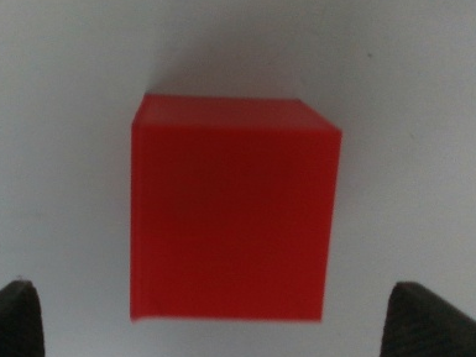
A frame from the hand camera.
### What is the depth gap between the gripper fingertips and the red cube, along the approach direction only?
About 2.6 centimeters

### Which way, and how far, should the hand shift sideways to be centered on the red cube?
Right: 0.6 centimeters

